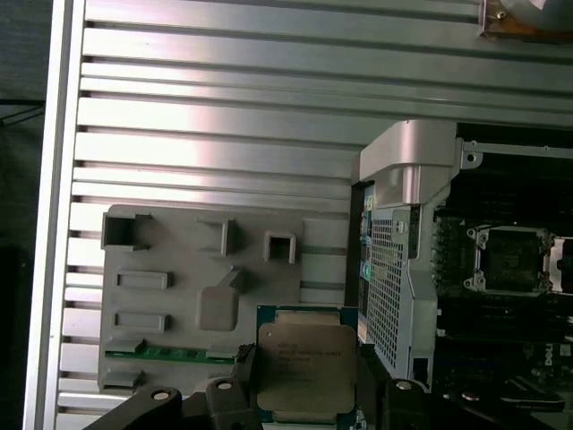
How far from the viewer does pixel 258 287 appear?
396mm

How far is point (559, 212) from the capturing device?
15.09 inches

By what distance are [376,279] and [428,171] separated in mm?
124

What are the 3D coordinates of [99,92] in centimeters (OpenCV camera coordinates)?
(-21.2, -14.4, 40.3)

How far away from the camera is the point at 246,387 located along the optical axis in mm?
119

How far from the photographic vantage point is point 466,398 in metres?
0.104

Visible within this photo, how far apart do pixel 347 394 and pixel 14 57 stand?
1.607 metres

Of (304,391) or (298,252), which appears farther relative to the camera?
(298,252)

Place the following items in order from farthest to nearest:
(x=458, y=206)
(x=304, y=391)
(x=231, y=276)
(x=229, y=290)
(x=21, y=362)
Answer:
(x=21, y=362)
(x=458, y=206)
(x=231, y=276)
(x=229, y=290)
(x=304, y=391)

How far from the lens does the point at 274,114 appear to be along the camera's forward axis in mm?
404

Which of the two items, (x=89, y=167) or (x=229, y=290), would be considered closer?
(x=229, y=290)

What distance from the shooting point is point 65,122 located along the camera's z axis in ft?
1.313

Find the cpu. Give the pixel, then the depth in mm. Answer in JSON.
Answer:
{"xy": [305, 373], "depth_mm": 153}

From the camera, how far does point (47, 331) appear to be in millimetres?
401

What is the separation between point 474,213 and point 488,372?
0.541 feet

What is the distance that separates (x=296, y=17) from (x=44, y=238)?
0.383 meters

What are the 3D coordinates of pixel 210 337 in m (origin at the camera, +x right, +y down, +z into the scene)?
(-0.082, 0.132, 0.394)

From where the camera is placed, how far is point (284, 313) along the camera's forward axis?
162 millimetres
